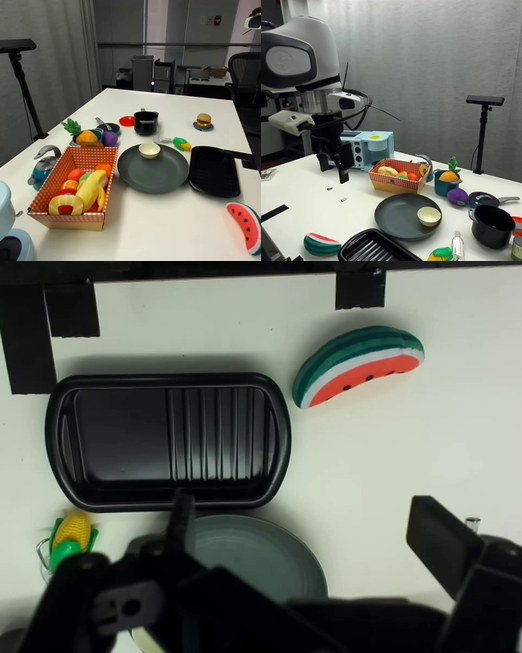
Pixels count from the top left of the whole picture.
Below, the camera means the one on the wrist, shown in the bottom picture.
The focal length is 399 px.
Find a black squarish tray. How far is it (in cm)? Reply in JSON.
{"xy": [166, 440], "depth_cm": 44.6}
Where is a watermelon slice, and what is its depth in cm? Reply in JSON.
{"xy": [360, 368], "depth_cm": 38.5}
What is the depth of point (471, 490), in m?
0.481
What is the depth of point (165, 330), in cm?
40.6
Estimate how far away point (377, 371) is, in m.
0.393
